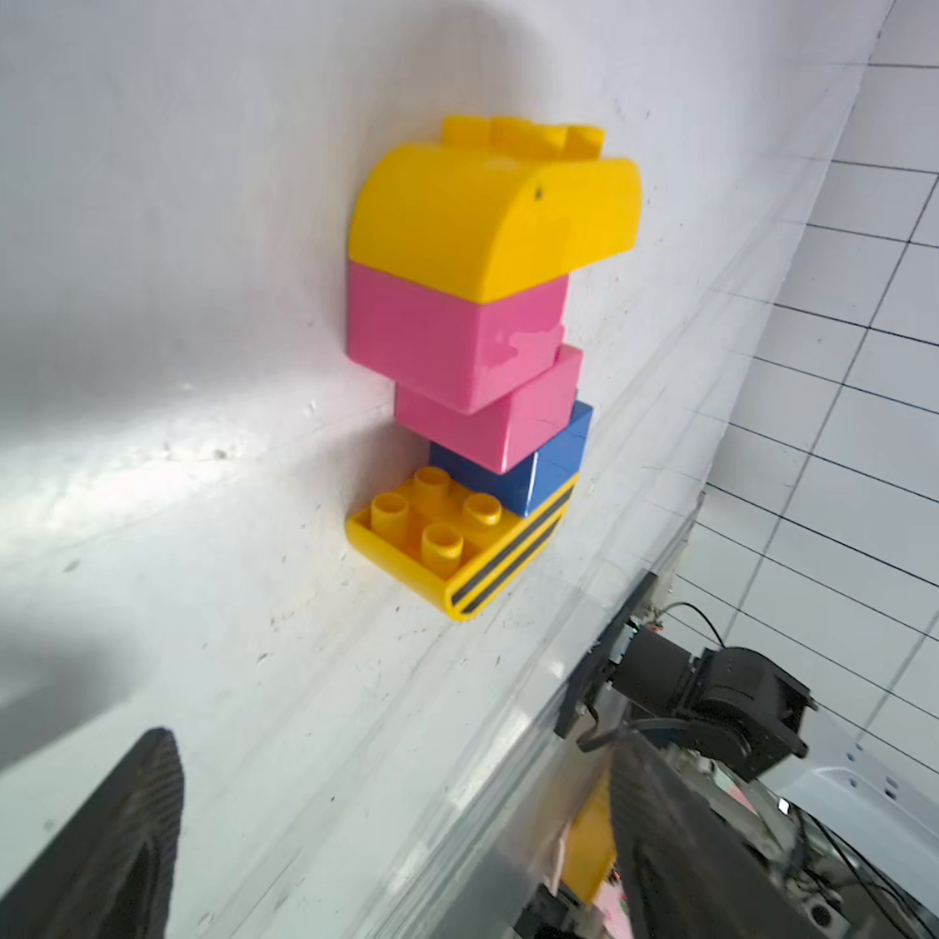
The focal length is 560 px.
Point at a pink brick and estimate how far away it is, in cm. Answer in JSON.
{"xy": [455, 350], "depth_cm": 9.8}
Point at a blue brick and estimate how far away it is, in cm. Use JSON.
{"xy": [544, 471], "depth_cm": 14.1}
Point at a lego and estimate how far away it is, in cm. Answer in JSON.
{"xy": [483, 215], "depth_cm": 8.9}
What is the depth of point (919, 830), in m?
0.397
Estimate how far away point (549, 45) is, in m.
0.123
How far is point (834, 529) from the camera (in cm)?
67.5
